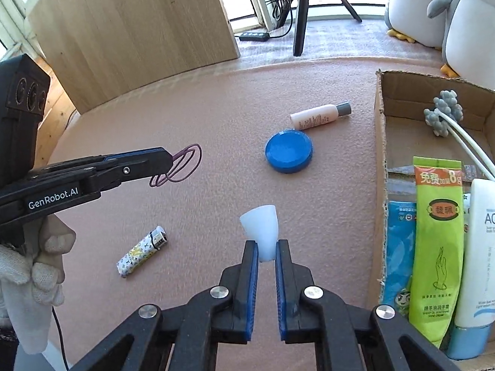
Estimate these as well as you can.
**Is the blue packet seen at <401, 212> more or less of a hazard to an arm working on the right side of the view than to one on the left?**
More.

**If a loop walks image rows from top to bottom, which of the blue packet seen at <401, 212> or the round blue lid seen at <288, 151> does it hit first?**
The round blue lid.

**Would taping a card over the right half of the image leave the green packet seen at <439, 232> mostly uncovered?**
No.

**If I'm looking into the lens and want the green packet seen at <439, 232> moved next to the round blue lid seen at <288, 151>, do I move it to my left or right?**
Right.

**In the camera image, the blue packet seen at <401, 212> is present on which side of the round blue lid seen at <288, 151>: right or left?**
Right.

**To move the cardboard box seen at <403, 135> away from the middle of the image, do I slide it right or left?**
Right.

